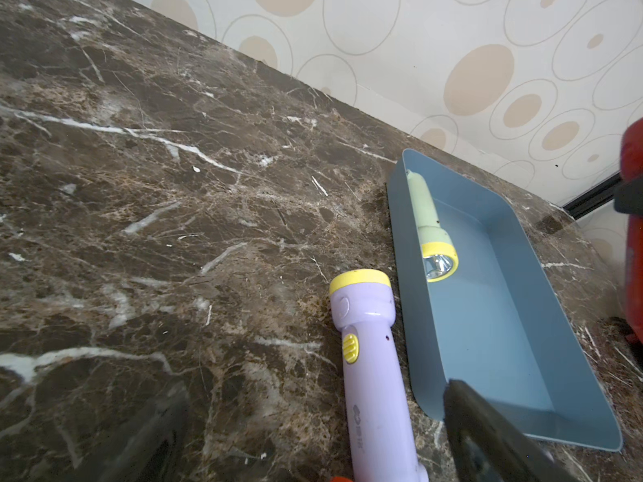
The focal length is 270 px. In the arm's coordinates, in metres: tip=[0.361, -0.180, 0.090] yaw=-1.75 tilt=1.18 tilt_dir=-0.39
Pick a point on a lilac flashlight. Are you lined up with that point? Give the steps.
Lilac flashlight: at (385, 464)
Spot straight below the gripper: (251, 426)
Error right in the image ≈ 0.065 m
Error up in the image ≈ -0.016 m
Image right, in the arm's axes = (cos(yaw), sin(yaw)) = (cos(-1.75), sin(-1.75)) = (-0.178, -0.984)
Image up, in the arm's axes = (-sin(yaw), cos(yaw)) = (0.984, -0.178)
Move = error right × image right + error up × image up = 0.065 × (-0.178, -0.984) + (-0.016) × (0.984, -0.178) = (-0.027, -0.061) m
New position = tip + move = (0.361, -0.180) + (-0.027, -0.061) = (0.334, -0.241) m
Distance to move = √((-0.027)² + (-0.061)²) = 0.067 m
Lined up (within 0.02 m)? 0.067 ≥ 0.02, so no
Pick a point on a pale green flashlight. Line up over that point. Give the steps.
Pale green flashlight: at (439, 255)
Spot straight below the gripper: (251, 426)
Error right in the image ≈ 0.140 m
Error up in the image ≈ 0.122 m
Image right, in the arm's axes = (cos(yaw), sin(yaw)) = (cos(-1.75), sin(-1.75)) = (-0.178, -0.984)
Image up, in the arm's axes = (-sin(yaw), cos(yaw)) = (0.984, -0.178)
Move = error right × image right + error up × image up = 0.140 × (-0.178, -0.984) + 0.122 × (0.984, -0.178) = (0.095, -0.159) m
New position = tip + move = (0.361, -0.180) + (0.095, -0.159) = (0.456, -0.339) m
Distance to move = √(0.095² + (-0.159)²) = 0.185 m
Already lined up (within 0.02 m)? 0.185 ≥ 0.02, so no
